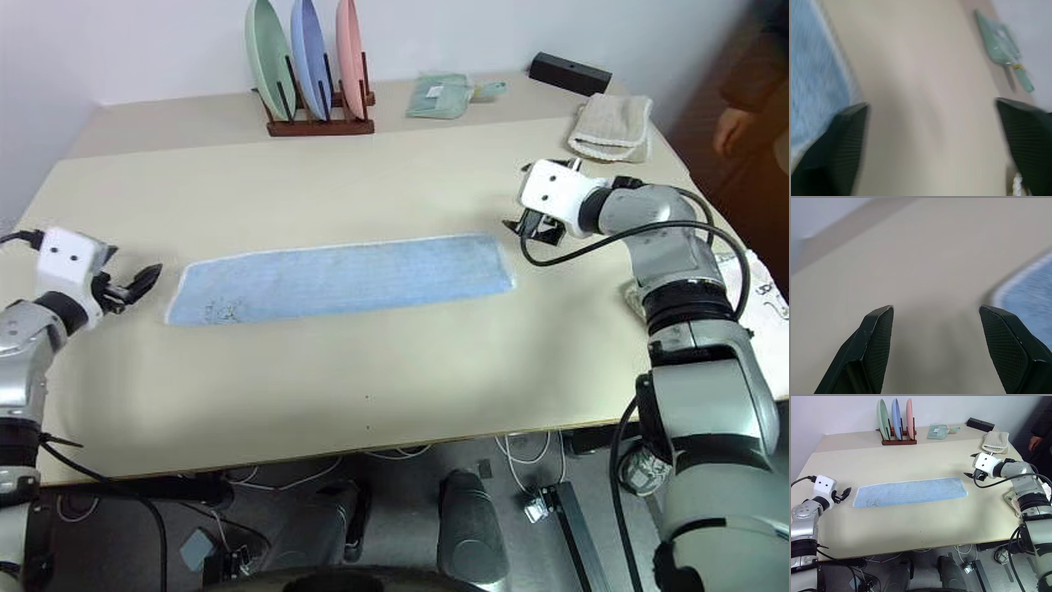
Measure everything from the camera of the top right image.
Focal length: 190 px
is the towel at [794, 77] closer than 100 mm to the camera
No.
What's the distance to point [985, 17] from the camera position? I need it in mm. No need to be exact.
468 mm.
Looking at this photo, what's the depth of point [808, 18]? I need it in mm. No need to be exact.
152 mm.
